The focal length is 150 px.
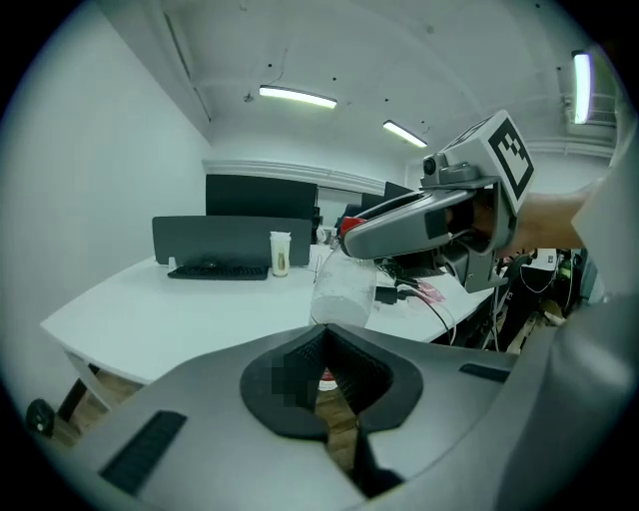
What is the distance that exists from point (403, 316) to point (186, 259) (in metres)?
0.945

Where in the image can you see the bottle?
[343, 292]

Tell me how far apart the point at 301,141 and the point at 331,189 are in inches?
55.41

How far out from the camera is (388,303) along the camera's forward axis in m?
0.439

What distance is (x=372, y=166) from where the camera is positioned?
3574 millimetres

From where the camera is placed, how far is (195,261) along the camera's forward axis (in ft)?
1.978

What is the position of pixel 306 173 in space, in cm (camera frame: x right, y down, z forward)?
(-35.6, -177.3, 310.3)

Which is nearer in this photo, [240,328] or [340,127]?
[240,328]

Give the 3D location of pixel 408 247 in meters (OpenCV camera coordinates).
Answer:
(0.058, -0.004, 0.093)

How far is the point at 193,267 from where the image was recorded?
566 millimetres

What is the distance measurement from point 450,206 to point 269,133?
3.870m

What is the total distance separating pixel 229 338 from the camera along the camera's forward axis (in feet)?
0.942

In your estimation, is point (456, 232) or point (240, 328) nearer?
point (456, 232)

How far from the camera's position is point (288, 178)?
122.35 inches

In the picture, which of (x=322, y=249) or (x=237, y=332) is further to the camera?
(x=322, y=249)

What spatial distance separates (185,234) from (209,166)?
2999 mm

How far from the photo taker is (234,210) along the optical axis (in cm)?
72.1

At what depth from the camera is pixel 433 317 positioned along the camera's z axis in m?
0.408
